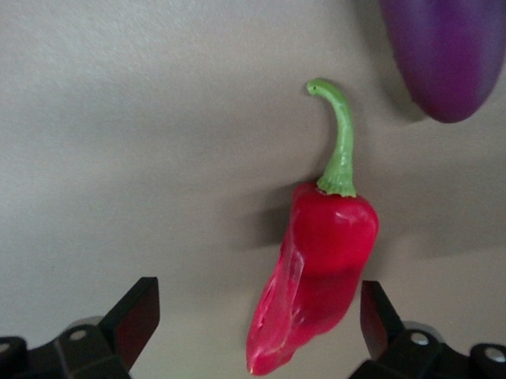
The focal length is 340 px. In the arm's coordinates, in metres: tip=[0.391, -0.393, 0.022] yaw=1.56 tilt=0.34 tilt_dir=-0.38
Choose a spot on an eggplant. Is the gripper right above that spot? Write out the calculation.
Eggplant: pixel (443, 30)
Where the gripper would land: (270, 259)
Gap right in the image ≈ 0.063 m
Gap up in the image ≈ 0.120 m
Image right, in the arm's axes = (cos(yaw), sin(yaw)) = (cos(1.56), sin(1.56)) = (0.011, 1.000)
Image up, in the arm's axes = (-sin(yaw), cos(yaw)) = (-1.000, 0.011)
Move = gap right × image right + gap up × image up = 0.063 × (0.011, 1.000) + 0.120 × (-1.000, 0.011) = (-0.119, 0.064) m
Target = tip + move = (0.391, -0.393) + (-0.119, 0.064) = (0.272, -0.329) m
Distance to move = √((-0.119)² + 0.064²) = 0.135 m
Lined up (within 0.02 m)? 0.135 ≥ 0.02, so no
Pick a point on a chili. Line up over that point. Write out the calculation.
Chili: pixel (315, 277)
Where the gripper would land: (270, 259)
Gap right in the image ≈ 0.027 m
Gap up in the image ≈ 0.021 m (measured in the arm's xy plane; from this camera angle, the point appears below the landing spot)
Image right, in the arm's axes = (cos(yaw), sin(yaw)) = (cos(1.56), sin(1.56)) = (0.011, 1.000)
Image up, in the arm's axes = (-sin(yaw), cos(yaw)) = (-1.000, 0.011)
Move = gap right × image right + gap up × image up = 0.027 × (0.011, 1.000) + 0.021 × (-1.000, 0.011) = (-0.021, 0.027) m
Target = tip + move = (0.391, -0.393) + (-0.021, 0.027) = (0.370, -0.366) m
Distance to move = √((-0.021)² + 0.027²) = 0.034 m
Lined up already (within 0.02 m)? 0.034 ≥ 0.02, so no
